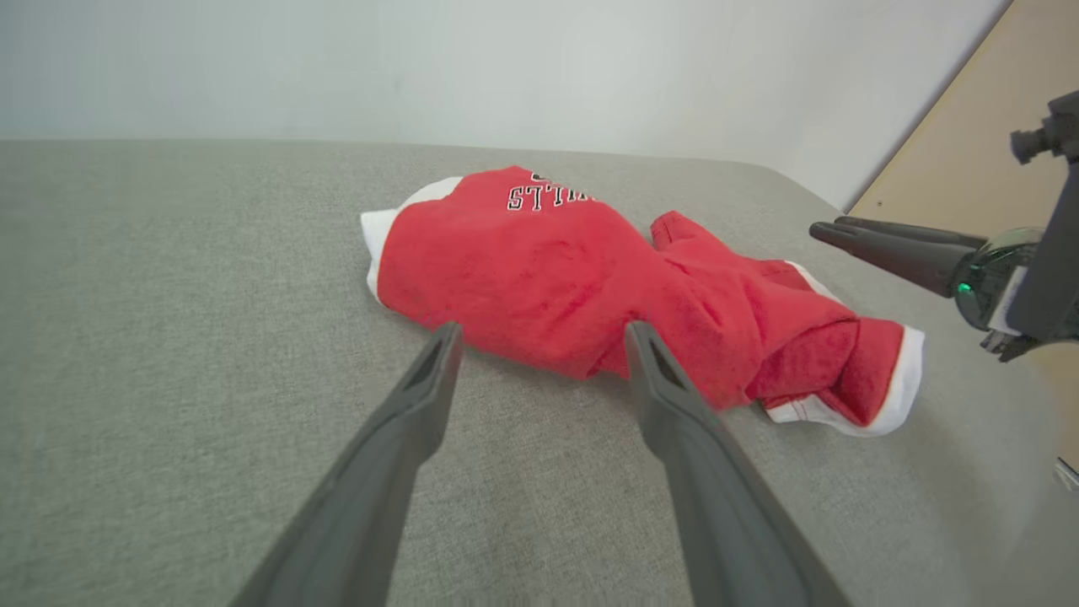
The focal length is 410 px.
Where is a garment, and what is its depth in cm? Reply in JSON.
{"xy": [507, 255], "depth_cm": 17.7}
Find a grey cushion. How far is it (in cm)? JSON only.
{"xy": [207, 352], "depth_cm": 16.2}
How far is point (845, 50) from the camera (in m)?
0.77
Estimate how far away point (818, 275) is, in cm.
36.5
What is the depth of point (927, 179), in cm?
106.3
